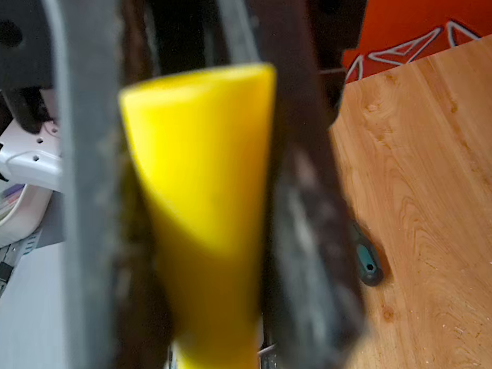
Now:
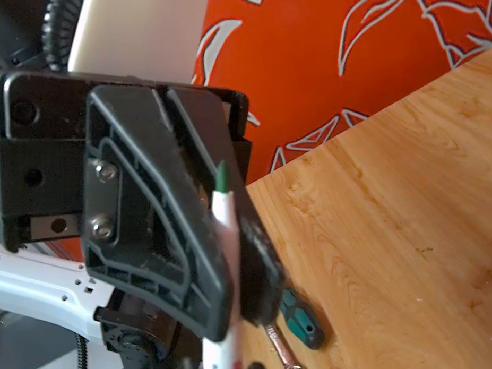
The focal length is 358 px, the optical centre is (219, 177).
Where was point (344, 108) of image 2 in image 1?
[452, 20]
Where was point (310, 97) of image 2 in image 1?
[414, 1]
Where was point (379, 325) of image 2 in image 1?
[441, 277]
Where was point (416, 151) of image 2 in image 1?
out of view
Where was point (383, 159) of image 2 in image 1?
[487, 96]
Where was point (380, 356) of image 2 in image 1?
[436, 307]
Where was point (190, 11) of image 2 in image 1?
moved
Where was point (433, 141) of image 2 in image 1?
out of view
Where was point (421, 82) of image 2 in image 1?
out of view
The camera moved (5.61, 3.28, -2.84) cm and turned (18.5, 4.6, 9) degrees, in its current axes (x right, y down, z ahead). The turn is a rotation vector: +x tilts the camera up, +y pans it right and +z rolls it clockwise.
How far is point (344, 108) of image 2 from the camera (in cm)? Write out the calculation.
Same point in image 1: (452, 20)
Lens distortion: small, but non-square pixels can throw off triangulation
Estimated depth: about 66.0 cm
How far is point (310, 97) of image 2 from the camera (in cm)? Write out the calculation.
Same point in image 1: (414, 1)
Lens distortion: small, but non-square pixels can throw off triangulation
Estimated depth: about 63.9 cm
